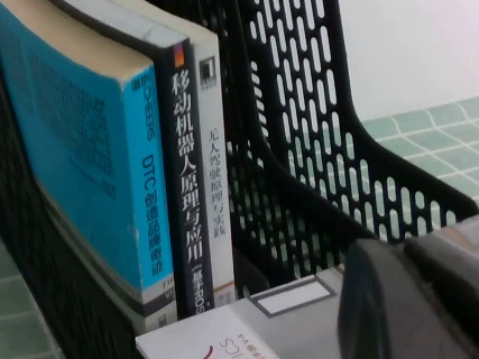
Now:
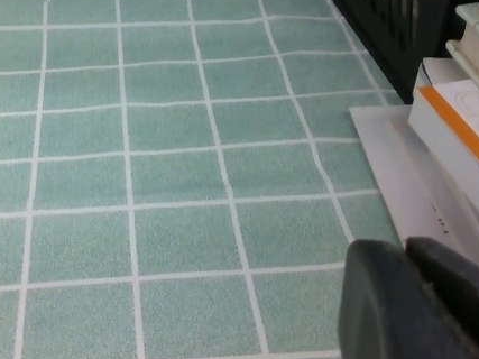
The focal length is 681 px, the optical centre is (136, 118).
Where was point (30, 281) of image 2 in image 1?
out of view
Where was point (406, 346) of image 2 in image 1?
on the gripper
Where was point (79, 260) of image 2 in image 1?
out of view
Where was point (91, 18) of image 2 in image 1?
out of view
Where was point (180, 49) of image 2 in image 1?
out of view
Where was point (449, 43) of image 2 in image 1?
out of view
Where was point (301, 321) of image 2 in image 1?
out of view
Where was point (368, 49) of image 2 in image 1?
out of view
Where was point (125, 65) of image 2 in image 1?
out of view
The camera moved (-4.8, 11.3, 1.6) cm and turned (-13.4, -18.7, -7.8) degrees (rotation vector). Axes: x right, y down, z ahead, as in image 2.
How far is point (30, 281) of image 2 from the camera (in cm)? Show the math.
In image 1: out of view, so can't triangulate
Depth ~ 30.5 cm
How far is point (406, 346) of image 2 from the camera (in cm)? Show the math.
In image 1: it moves with the camera, so can't triangulate
Depth ~ 8.1 cm
